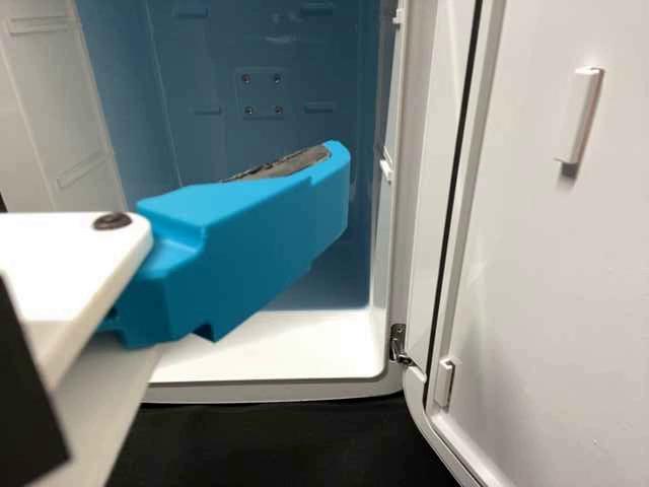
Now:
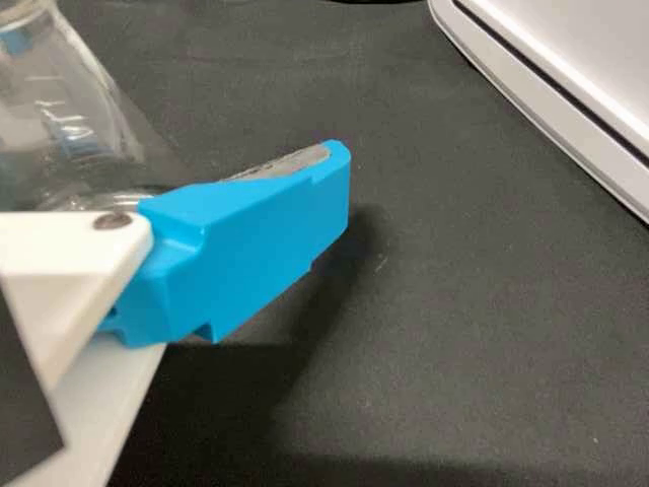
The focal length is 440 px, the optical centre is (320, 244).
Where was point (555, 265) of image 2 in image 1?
out of view
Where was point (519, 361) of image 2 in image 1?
out of view
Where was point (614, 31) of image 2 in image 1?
out of view
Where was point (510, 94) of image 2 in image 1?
out of view
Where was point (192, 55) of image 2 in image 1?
out of view
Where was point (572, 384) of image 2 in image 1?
out of view
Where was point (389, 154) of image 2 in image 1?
out of view
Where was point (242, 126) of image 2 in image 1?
out of view
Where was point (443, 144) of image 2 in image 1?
out of view
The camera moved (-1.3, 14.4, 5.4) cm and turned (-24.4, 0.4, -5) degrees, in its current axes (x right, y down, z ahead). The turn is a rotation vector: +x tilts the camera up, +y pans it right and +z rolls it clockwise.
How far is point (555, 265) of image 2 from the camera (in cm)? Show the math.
Same point in image 1: out of view, so can't triangulate
Estimated depth: about 19.1 cm
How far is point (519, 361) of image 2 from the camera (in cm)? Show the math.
Same point in image 1: out of view, so can't triangulate
Estimated depth: about 16.5 cm
